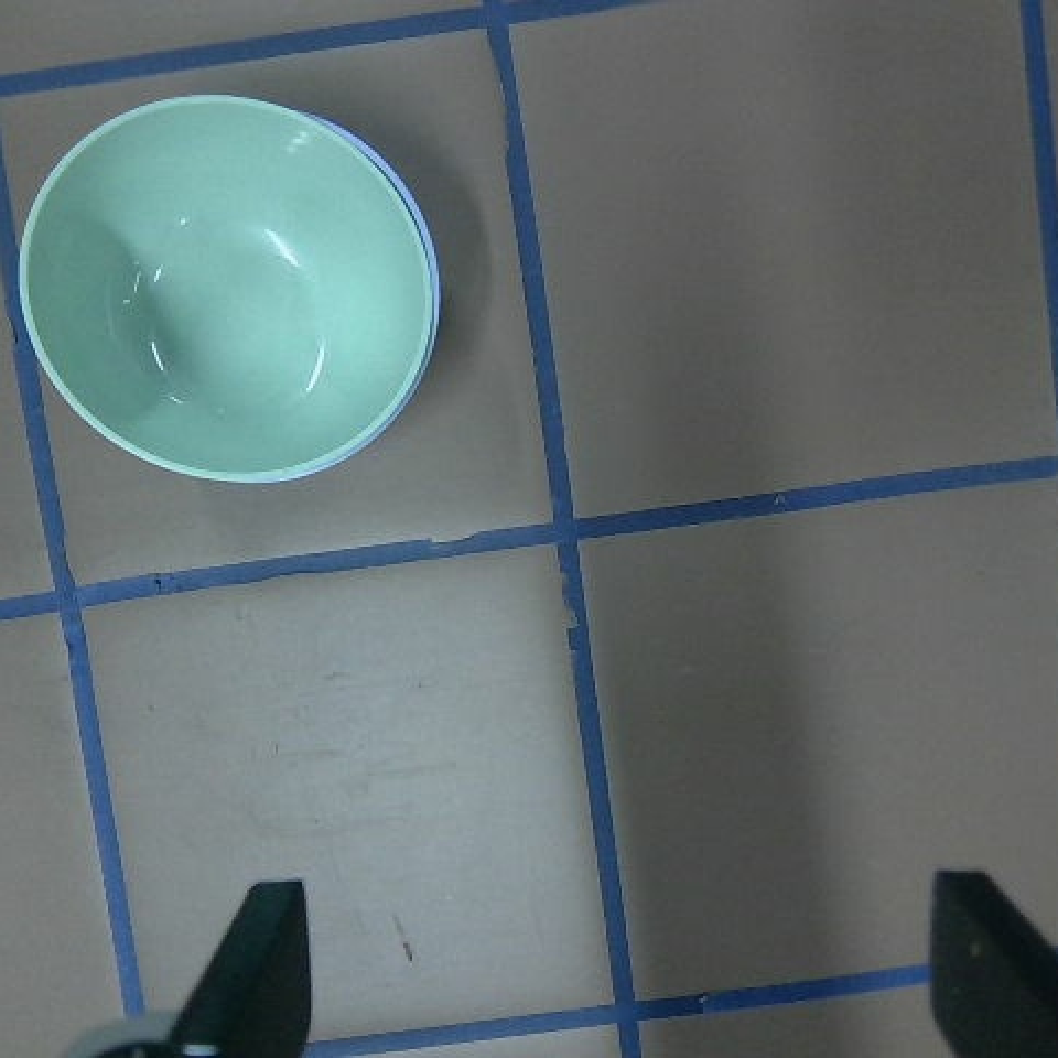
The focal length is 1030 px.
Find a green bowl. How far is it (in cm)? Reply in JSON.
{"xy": [230, 274], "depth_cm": 47.3}
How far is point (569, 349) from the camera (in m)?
0.49
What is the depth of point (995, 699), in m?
0.50
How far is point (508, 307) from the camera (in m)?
0.48
